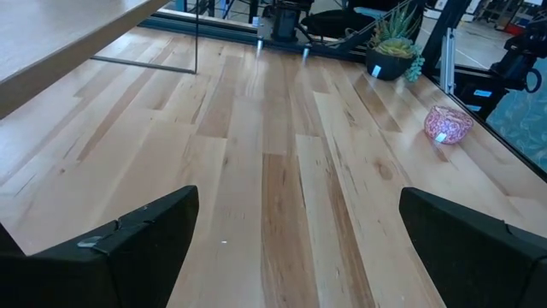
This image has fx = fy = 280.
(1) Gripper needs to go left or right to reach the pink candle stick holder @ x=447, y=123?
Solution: right
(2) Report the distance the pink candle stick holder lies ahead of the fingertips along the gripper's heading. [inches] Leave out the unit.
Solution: 12.1
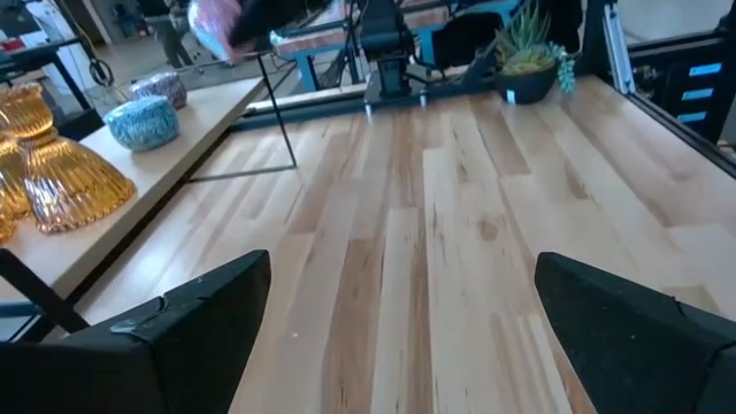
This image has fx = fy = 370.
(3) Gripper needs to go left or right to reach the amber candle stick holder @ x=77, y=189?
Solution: left
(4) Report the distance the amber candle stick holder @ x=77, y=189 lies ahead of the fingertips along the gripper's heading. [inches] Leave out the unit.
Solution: 6.1
